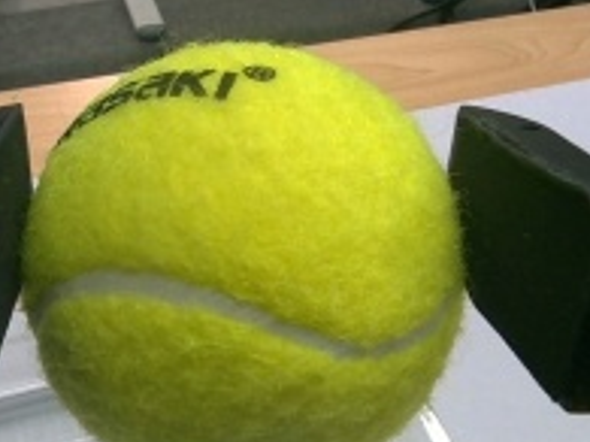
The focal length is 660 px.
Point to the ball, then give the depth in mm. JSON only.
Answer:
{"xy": [246, 277], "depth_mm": 78}

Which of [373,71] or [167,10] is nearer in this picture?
[373,71]

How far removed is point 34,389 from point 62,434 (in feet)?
0.069

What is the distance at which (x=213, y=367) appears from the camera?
8.0 cm

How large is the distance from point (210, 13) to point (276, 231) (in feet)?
5.438

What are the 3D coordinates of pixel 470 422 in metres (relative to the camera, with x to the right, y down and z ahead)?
(0.067, 0.079, 0.273)

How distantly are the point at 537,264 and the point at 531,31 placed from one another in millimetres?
479

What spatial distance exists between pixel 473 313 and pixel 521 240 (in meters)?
0.221

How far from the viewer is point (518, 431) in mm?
275

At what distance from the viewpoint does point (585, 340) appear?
86 mm

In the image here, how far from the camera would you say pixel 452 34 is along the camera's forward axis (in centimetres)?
50.6

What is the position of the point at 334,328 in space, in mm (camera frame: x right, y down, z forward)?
(4, 13, 81)

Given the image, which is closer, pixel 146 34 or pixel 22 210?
pixel 22 210

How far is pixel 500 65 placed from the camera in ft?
1.602

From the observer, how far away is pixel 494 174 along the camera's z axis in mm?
101

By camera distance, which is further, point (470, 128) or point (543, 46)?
point (543, 46)

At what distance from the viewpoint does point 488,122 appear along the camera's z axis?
0.105 meters

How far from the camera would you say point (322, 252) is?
80 mm
